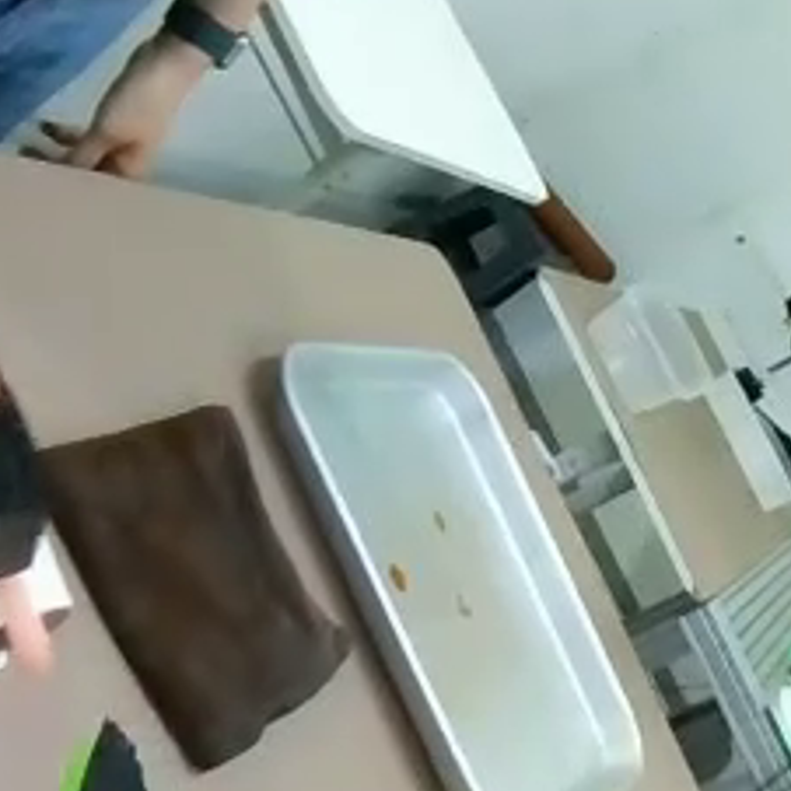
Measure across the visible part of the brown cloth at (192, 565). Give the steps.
True size ≈ 16.0 cm
Endpoints: (123, 431), (272, 721)
Size in pixels = sqrt((272 - 123)^2 + (721 - 431)^2) = 326 px
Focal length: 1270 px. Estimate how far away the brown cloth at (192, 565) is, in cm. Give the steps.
Distance = focal length * true size / size in pixels = 1270 * 16.0 / 326 = 62.3 cm
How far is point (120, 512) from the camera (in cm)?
58.4
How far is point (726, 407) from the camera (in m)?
2.576
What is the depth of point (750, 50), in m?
3.933
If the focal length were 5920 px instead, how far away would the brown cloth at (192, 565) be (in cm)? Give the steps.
Distance = focal length * true size / size in pixels = 5920 * 16.0 / 326 = 290.6 cm
